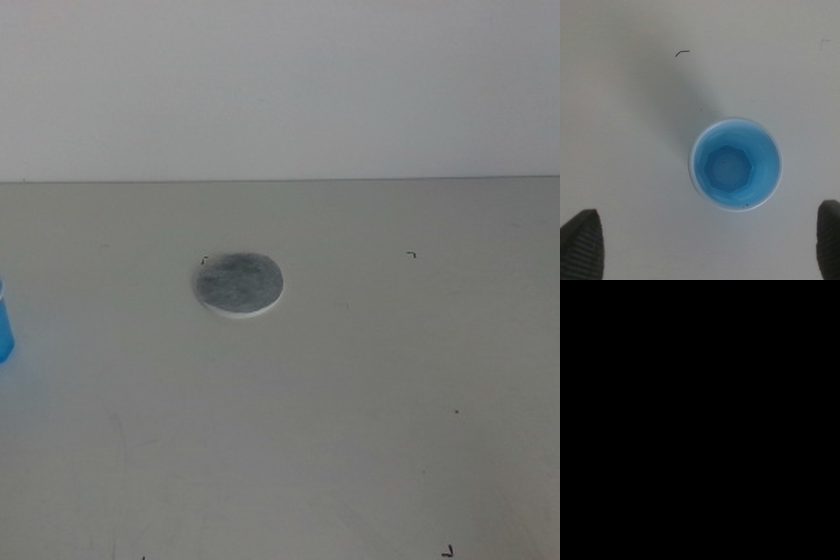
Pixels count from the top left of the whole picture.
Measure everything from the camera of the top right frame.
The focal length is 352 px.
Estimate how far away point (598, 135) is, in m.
0.35
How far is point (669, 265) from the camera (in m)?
0.33
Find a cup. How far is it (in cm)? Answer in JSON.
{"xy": [734, 164], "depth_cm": 34.8}
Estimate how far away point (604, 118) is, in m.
0.36
